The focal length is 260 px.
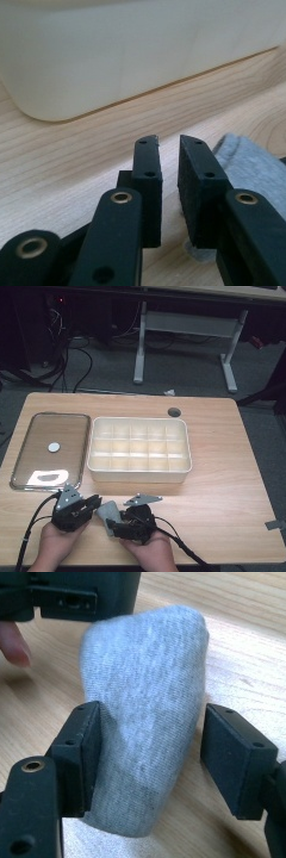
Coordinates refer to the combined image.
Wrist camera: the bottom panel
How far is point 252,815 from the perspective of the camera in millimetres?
72

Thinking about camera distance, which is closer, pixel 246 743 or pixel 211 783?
pixel 246 743

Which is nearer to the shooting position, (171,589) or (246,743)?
(246,743)

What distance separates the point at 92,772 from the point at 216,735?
0.040m

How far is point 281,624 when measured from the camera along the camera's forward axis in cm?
12.8

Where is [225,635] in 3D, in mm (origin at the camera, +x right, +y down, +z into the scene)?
(42, -41, 135)

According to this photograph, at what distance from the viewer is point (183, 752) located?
8.8 cm

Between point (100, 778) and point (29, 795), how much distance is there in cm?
3.4

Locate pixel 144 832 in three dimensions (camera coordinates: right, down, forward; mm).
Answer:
(1, 40, 88)

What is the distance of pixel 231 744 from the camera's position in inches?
2.92

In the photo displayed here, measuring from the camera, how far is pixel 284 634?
0.411 feet

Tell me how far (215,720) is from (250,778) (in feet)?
0.074

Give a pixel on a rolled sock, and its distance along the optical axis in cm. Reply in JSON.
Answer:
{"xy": [143, 721], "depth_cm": 9.0}

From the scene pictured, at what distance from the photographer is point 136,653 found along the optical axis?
0.086m

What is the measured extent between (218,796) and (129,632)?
0.233ft

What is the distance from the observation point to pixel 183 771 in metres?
0.111

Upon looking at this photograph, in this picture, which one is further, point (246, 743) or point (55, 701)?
point (55, 701)

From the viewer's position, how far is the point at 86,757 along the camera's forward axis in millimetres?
70
